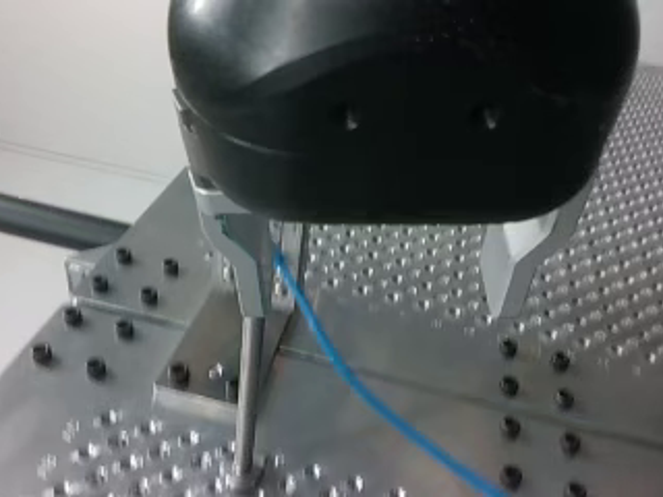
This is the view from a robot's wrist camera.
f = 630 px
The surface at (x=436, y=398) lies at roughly 33.6 centimetres from the camera.
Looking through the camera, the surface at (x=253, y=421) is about 26.1 centimetres away.
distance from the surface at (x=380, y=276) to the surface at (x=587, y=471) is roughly 16.9 centimetres
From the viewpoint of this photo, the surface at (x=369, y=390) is 33.1 centimetres away.
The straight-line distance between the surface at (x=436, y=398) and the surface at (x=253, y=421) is 11.7 centimetres.
